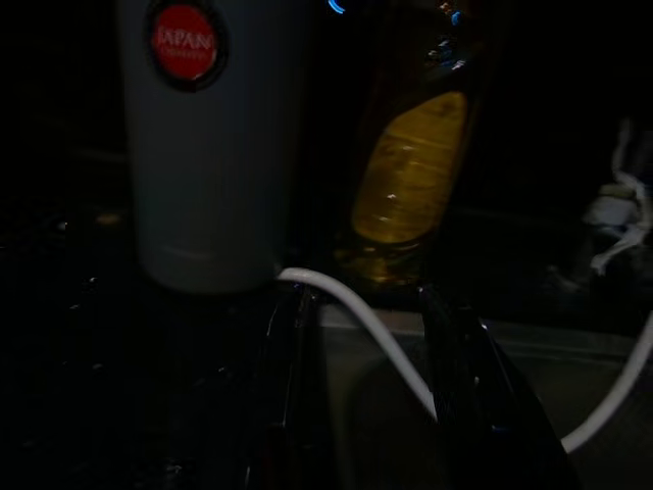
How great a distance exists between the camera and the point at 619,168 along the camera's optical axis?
0.363 metres

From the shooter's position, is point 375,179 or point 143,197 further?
point 375,179

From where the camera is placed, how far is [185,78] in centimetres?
22.2

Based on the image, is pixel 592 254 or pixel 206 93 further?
pixel 592 254

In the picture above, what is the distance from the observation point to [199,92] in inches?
8.89

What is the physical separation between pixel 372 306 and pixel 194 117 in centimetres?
20.2

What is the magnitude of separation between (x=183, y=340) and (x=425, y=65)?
0.820 feet

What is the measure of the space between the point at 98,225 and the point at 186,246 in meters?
0.126

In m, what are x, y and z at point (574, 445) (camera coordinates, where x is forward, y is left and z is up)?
(0.356, -0.212, -0.177)

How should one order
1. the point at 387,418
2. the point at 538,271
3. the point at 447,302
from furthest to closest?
the point at 538,271 → the point at 387,418 → the point at 447,302

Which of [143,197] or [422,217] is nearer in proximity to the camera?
[143,197]

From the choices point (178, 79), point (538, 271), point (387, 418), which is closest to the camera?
point (178, 79)

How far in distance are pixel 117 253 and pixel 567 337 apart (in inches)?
15.09

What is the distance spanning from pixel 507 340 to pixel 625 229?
14.4 cm

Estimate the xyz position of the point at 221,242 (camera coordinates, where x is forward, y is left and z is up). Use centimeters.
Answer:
(27.5, 7.4, 0.1)

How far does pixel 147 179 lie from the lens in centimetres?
26.1

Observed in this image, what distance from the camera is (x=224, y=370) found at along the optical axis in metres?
0.234

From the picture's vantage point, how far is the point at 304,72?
260 millimetres

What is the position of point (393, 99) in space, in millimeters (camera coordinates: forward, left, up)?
(315, -47, 111)

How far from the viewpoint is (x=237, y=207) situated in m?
0.267

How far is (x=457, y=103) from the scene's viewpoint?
1.030 ft

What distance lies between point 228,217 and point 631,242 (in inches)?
12.92

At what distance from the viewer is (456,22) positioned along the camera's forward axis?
283 millimetres
